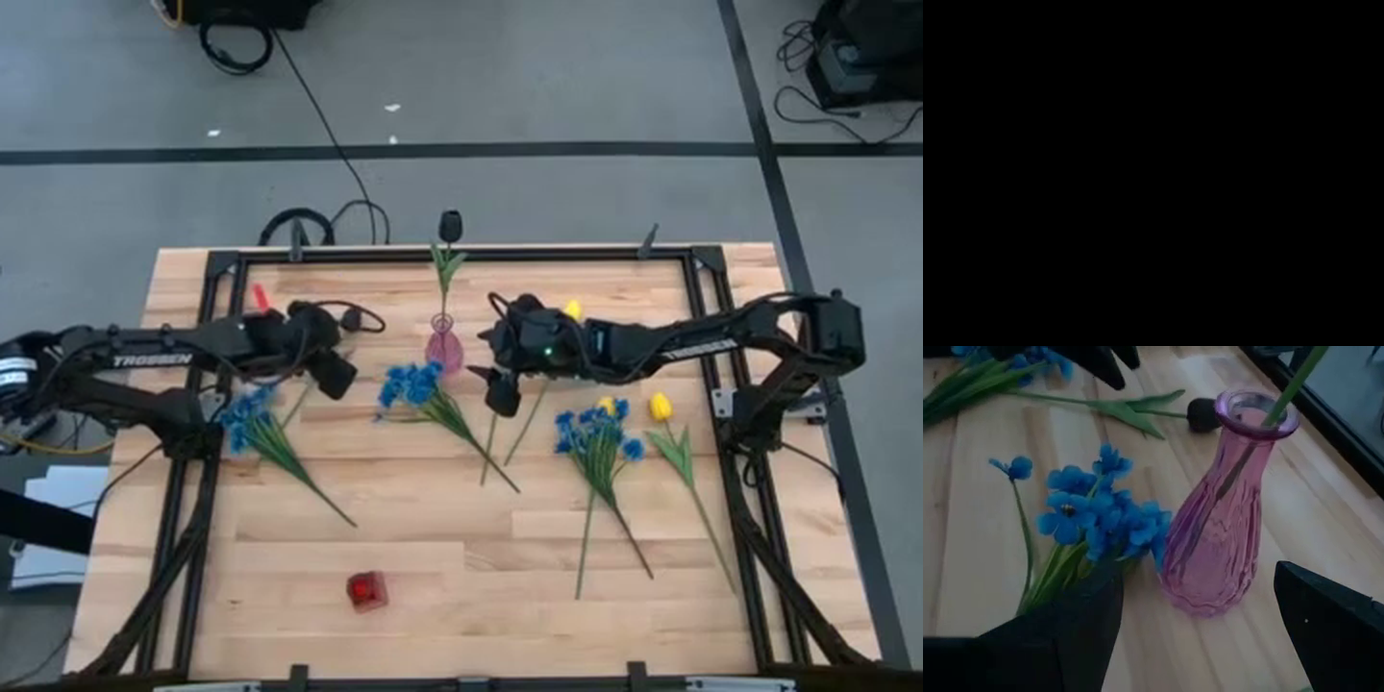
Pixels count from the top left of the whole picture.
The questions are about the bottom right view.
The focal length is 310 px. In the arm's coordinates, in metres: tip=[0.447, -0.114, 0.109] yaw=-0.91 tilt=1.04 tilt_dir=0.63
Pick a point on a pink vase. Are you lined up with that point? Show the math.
Pink vase: at (1224, 519)
Where the gripper would land if lowered vertically: (1178, 664)
Offset right in the image ≈ 0.018 m
Offset up in the image ≈ 0.047 m
Image right, in the arm's axes = (cos(yaw), sin(yaw)) = (cos(-0.91), sin(-0.91)) = (0.614, -0.790)
Image up, in the arm's axes = (-sin(yaw), cos(yaw)) = (0.790, 0.614)
Move = offset right × image right + offset up × image up = 0.018 × (0.614, -0.790) + 0.047 × (0.790, 0.614) = (0.048, 0.015) m
Goal = tip + move = (0.447, -0.114) + (0.048, 0.015) = (0.495, -0.099) m
Length of the move = √(0.048² + 0.015²) = 0.050 m
Lined up (within 0.02 m)? 0.050 ≥ 0.02, so no
